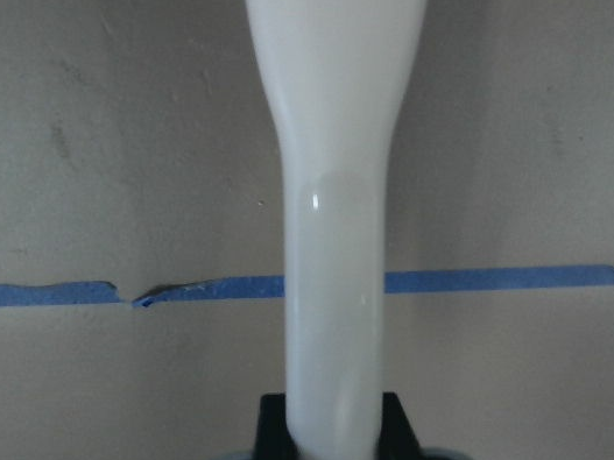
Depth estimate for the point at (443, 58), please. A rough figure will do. 7 inches
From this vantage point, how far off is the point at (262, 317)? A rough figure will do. 8 inches
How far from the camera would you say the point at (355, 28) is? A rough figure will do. 5 inches
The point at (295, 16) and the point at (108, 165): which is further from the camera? the point at (108, 165)
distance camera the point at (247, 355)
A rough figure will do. 9 inches
